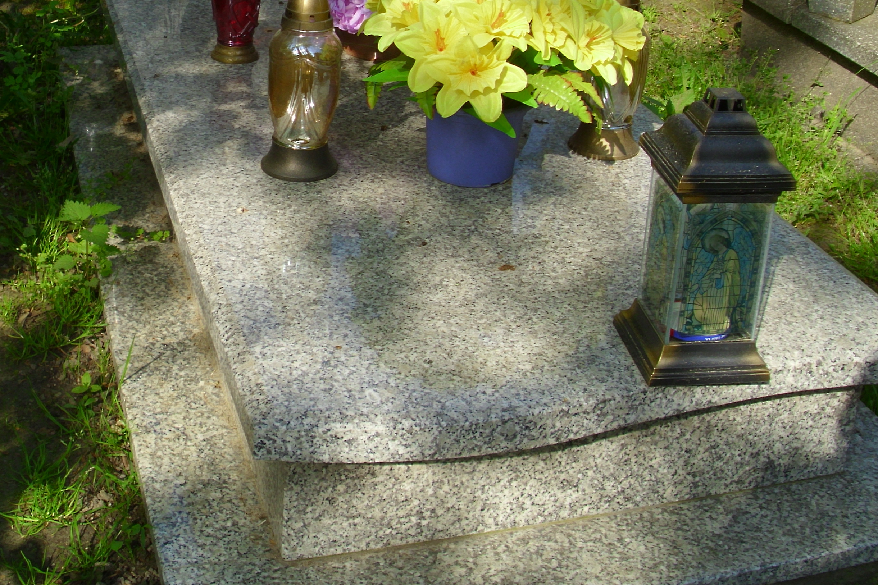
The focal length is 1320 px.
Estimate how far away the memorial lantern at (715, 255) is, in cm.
139.3
